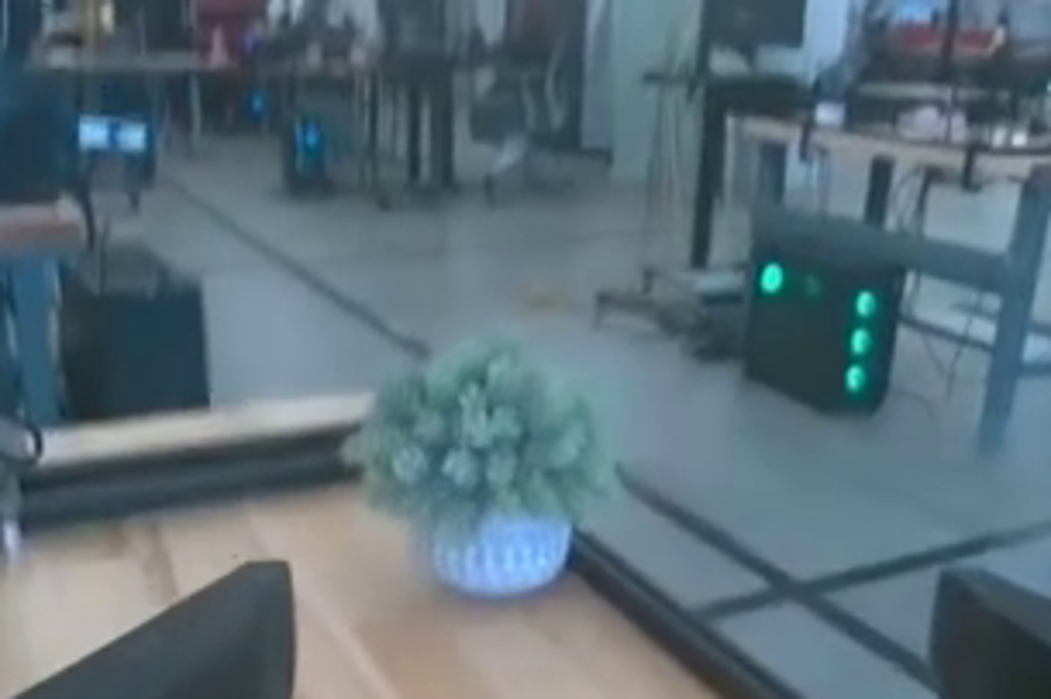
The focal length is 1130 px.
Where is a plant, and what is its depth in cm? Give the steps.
Pixel: (480, 445)
Edges: (346, 454), (595, 423)
Size in the image = sqrt((595 - 346)^2 + (454 - 423)^2) = 251 px
Physical size ≈ 14.5 cm
Depth = focal length * physical size / size in the image = 1130 * 14.5 / 251 = 65.3 cm
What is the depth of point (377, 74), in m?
4.68
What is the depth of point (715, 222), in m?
4.55
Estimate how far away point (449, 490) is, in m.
0.60
